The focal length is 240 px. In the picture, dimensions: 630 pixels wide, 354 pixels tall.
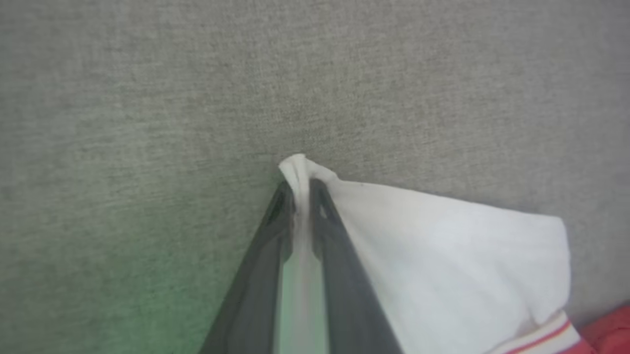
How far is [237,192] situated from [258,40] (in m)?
0.052

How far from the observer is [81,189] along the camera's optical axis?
0.239ft

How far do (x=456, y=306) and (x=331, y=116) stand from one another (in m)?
0.096

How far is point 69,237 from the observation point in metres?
0.073

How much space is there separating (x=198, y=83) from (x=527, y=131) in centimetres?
13.2

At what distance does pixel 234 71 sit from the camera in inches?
3.15

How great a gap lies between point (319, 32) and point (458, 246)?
0.101m

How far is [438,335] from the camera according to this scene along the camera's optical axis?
100mm

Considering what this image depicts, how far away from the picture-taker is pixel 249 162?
0.082 m

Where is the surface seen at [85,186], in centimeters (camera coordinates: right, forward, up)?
(-7.1, 7.3, -0.5)

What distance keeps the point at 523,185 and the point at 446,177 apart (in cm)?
3.9

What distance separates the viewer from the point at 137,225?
0.076 m

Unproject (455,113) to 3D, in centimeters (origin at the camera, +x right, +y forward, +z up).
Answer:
(5.6, 9.4, 2.2)

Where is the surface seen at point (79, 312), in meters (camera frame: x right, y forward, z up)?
(-0.077, 0.074, -0.047)

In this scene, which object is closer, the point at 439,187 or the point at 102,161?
the point at 102,161

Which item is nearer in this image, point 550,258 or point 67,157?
point 67,157

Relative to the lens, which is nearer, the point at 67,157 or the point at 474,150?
the point at 67,157

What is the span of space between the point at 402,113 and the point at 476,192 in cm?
4.6

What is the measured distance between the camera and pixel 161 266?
0.256 ft

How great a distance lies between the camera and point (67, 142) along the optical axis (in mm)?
72

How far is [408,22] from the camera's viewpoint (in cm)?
9.1
